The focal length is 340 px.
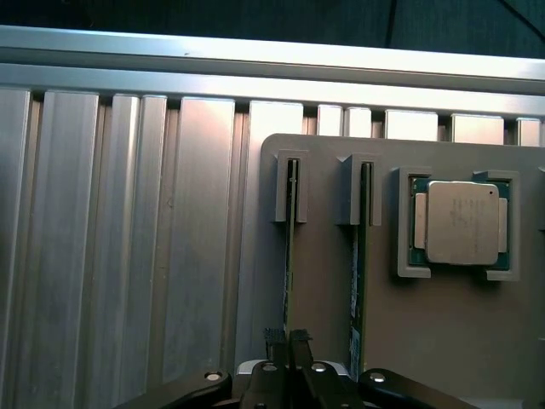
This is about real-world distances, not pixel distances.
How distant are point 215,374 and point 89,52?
195 millimetres

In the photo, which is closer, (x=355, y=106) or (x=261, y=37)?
(x=355, y=106)

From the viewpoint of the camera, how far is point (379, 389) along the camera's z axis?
3.30 inches

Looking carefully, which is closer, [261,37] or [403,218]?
[403,218]

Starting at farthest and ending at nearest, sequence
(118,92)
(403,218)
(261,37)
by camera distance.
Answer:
(261,37)
(118,92)
(403,218)

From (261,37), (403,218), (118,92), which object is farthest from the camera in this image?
(261,37)

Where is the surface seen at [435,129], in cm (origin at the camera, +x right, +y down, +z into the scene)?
(9.6, -4.7, 19.6)

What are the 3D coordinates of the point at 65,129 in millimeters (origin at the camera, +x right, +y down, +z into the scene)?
(-119, -45, 192)

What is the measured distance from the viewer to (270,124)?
0.194m

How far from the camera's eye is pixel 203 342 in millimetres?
186

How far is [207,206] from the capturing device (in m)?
0.191

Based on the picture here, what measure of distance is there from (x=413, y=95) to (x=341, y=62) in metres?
0.047

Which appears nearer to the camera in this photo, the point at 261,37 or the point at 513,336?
the point at 513,336

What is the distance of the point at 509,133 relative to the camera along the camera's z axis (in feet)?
0.657

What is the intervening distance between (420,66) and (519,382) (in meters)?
0.187

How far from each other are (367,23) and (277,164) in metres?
1.100

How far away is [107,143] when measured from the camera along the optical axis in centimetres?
19.4

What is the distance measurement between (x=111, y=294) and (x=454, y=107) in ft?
0.742

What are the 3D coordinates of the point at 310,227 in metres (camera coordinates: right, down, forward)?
(0.021, 0.011, 0.184)

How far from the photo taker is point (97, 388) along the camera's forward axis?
0.184 meters

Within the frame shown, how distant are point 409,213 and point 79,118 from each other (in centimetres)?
19.2

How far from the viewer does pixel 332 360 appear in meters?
0.179

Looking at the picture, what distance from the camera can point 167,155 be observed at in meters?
0.193
